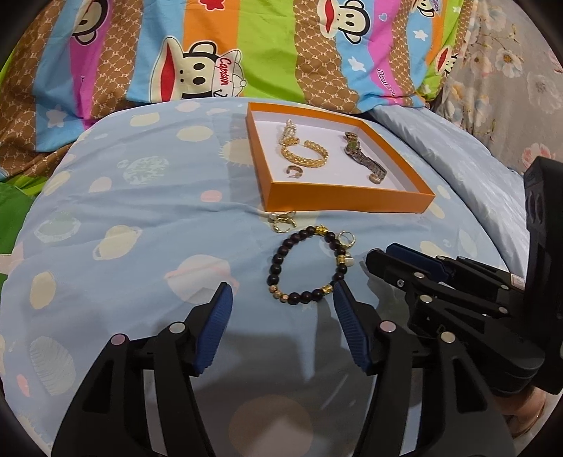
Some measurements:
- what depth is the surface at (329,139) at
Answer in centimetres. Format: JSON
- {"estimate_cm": 31.2}
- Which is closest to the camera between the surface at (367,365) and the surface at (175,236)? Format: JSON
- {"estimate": "surface at (367,365)"}
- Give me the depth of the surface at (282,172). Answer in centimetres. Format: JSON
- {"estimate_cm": 22.5}
